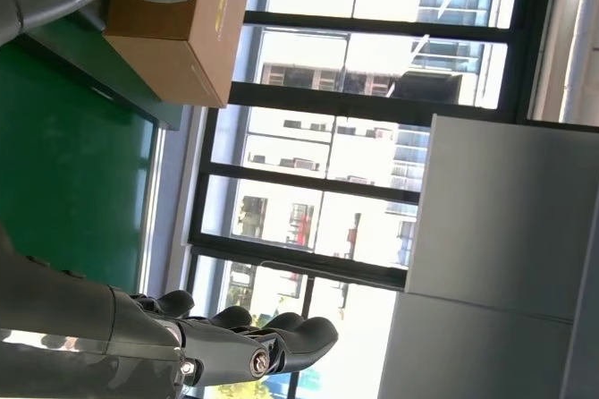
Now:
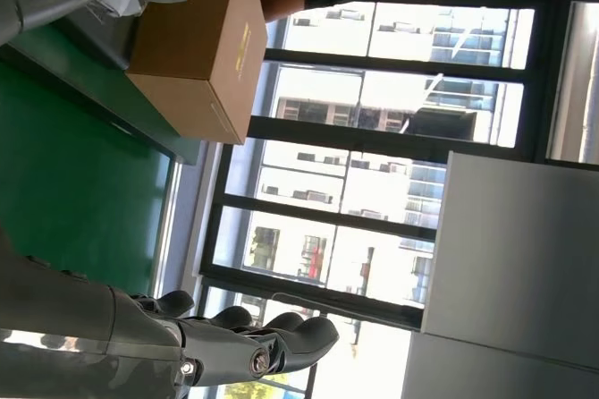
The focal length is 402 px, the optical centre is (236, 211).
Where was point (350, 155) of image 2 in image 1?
[335, 120]
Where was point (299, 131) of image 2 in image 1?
[284, 96]
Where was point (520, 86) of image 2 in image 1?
[505, 46]
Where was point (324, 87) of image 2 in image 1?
[308, 51]
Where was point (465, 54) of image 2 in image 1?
[451, 14]
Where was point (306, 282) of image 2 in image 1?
[294, 248]
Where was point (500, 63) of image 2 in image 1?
[486, 23]
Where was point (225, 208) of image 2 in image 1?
[212, 177]
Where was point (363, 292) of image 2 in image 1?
[350, 257]
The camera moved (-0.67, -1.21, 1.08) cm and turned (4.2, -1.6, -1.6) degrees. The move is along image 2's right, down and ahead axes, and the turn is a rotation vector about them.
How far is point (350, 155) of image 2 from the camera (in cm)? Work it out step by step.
In image 1: (335, 120)
Lens distortion: small
Without the rotation = (335, 120) rotated by (-4.2, 1.6, 1.6) degrees = (348, 153)
Parallax in x = 348 - 350 = -2 px, too small to triangulate
Depth: about 288.7 cm
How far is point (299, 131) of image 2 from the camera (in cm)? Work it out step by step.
In image 1: (284, 96)
Lens distortion: small
Without the rotation = (284, 96) rotated by (-4.2, 1.6, 1.6) degrees = (297, 128)
Parallax in y = 128 - 131 = -3 px, too small to triangulate
Depth: about 302.1 cm
